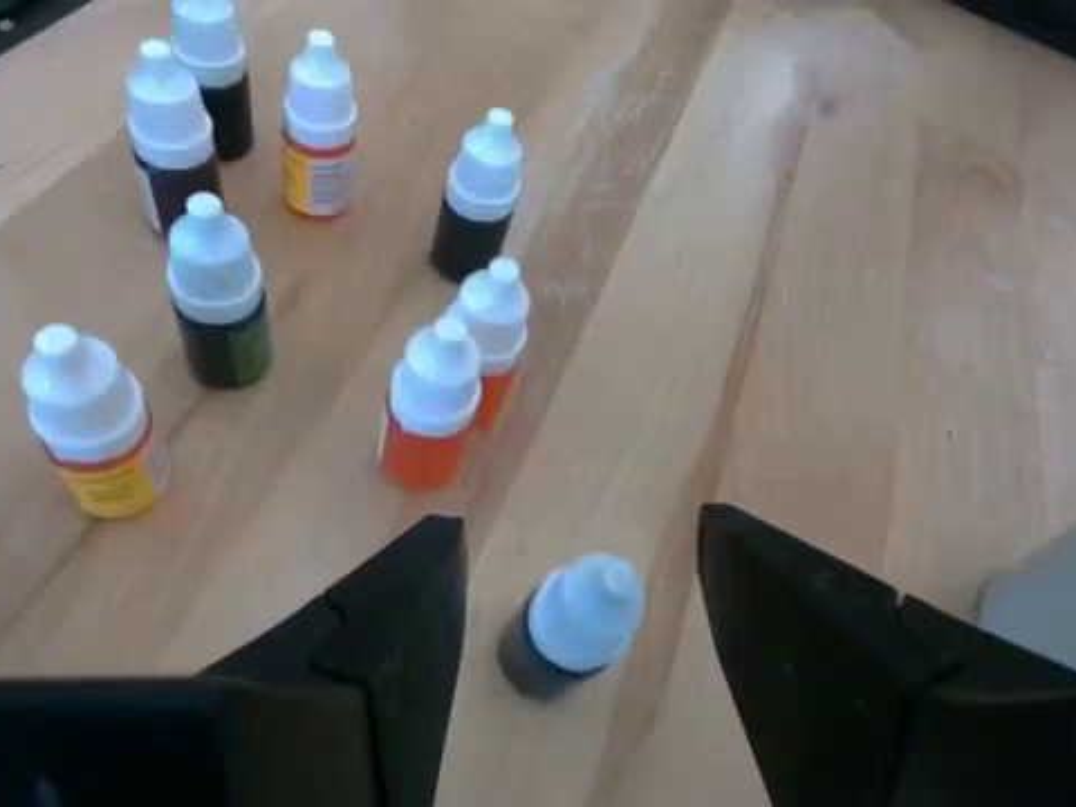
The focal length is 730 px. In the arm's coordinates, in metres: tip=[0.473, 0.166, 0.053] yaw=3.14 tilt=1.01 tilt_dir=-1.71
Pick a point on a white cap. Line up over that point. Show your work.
White cap: at (566, 624)
Spot straight below the gripper: (561, 567)
Gap right in the picture ≈ 0.002 m
Gap up in the picture ≈ -0.008 m
Picture right, in the arm's axes = (cos(yaw), sin(yaw)) = (cos(3.14), sin(3.14)) = (-1.000, 0.002)
Picture up, in the arm's axes = (-sin(yaw), cos(yaw)) = (-0.002, -1.000)
Move = gap right × picture right + gap up × picture up = 0.002 × (-1.000, 0.002) + (-0.008) × (-0.002, -1.000) = (-0.002, 0.008) m
Target = tip + move = (0.473, 0.166) + (-0.002, 0.008) = (0.471, 0.174) m
Distance to move = √((-0.002)² + 0.008²) = 0.008 m
Lined up to begin with (within 0.02 m)? 0.008 < 0.02, so yes
